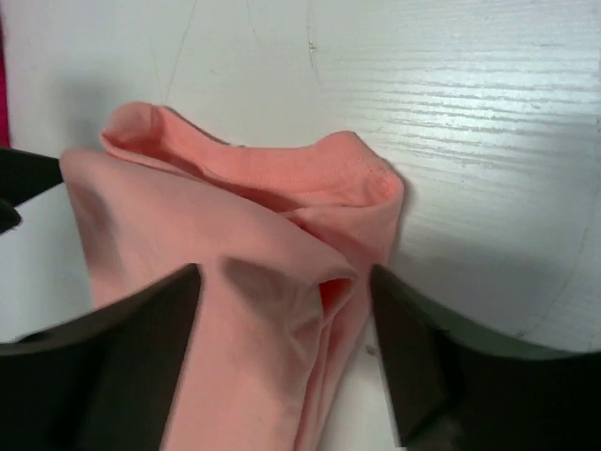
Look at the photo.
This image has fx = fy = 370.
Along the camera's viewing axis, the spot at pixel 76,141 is 0.330 metres out.
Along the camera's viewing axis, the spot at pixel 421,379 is 0.090 metres out.
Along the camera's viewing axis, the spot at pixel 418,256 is 0.175 metres out.
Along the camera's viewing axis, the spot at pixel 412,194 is 0.171 metres out.
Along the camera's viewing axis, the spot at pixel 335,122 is 0.186 metres out.
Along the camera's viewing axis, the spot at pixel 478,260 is 0.160 metres out.
